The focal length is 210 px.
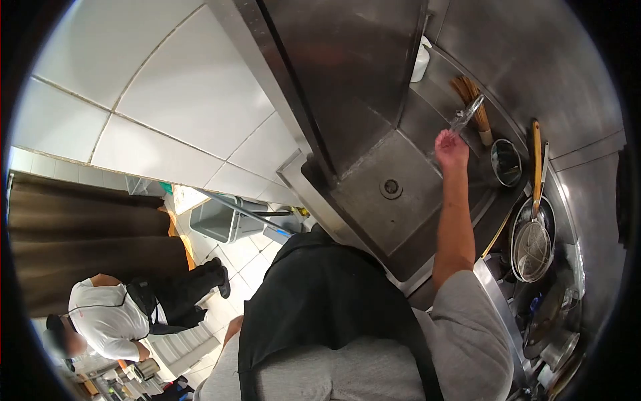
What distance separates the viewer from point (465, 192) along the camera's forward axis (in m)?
0.403

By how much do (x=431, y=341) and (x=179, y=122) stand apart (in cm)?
56.1

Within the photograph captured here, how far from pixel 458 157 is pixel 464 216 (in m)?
0.169

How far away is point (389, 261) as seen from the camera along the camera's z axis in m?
0.936

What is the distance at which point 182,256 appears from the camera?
4.704ft

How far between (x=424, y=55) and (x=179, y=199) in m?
0.974

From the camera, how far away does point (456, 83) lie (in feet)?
1.511

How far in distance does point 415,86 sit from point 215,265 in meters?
1.755

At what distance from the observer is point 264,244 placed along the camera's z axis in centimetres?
147.0

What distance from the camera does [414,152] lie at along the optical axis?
918mm

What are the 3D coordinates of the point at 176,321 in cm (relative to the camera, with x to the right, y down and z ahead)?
(-79.1, 69.6, 76.7)

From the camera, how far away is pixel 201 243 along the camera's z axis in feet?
5.047

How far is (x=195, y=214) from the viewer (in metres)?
1.093

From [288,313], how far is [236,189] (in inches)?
20.94

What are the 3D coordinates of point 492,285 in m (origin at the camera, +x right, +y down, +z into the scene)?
(0.572, 0.294, 0.443)

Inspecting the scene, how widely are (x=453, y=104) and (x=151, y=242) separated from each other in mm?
2191

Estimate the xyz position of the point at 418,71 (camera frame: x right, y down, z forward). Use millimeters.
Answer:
(338, -423, 539)

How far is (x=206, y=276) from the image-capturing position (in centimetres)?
134.5
